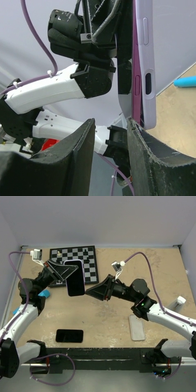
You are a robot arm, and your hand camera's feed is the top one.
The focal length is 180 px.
The cased phone @ x=144, y=61 is on the left or the right of the end effector? -> right
At what distance from the camera does the cased phone @ x=144, y=61 appear? -> about 0.123 meters
